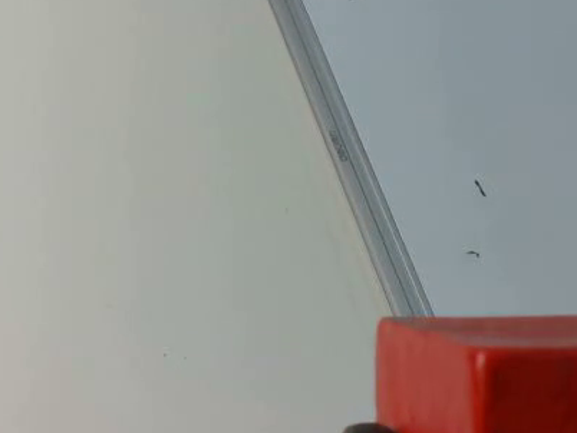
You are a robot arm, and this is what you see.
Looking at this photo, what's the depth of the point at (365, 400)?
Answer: Approx. 16.5 in
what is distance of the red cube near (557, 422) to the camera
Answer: Approx. 3.7 in
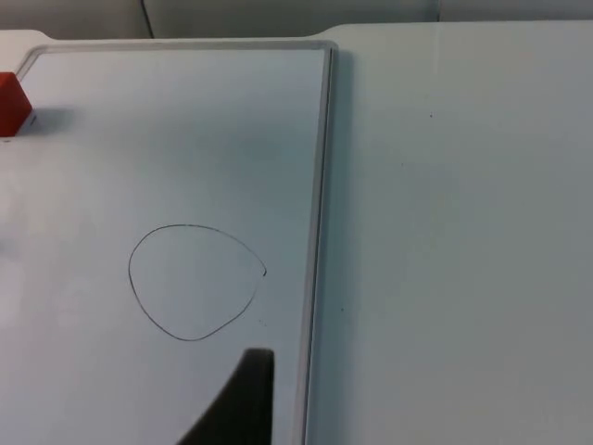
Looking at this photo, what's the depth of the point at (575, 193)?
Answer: Approx. 19.8 in
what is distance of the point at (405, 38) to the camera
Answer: Approx. 27.1 in
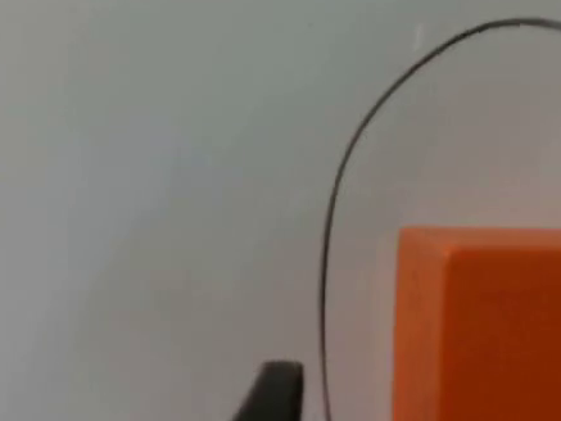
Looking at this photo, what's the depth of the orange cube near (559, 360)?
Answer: Approx. 3.9 in
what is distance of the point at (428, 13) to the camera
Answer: Approx. 5.8 in
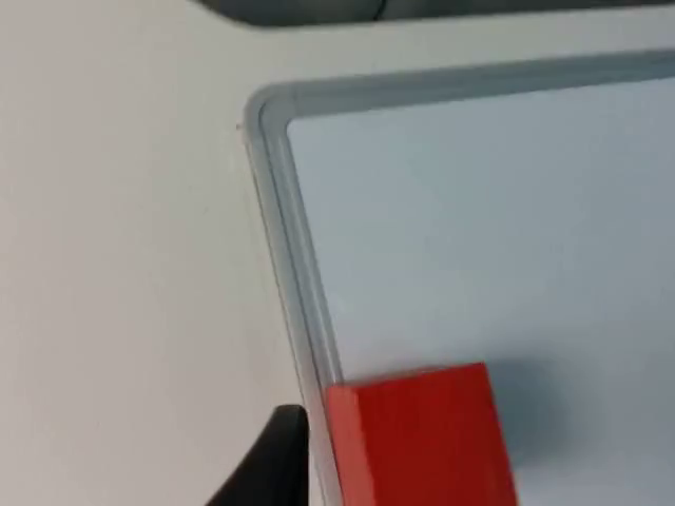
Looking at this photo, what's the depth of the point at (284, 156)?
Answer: Approx. 11.1 in
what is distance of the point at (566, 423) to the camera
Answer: Approx. 11.0 in
